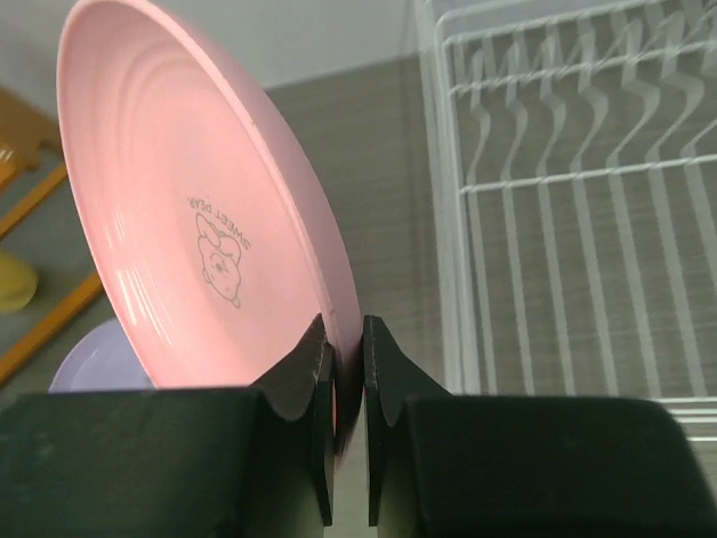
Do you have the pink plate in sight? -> Yes.
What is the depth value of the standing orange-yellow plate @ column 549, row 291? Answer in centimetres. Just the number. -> Not in the image.
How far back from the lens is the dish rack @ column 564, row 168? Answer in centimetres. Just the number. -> 40.8
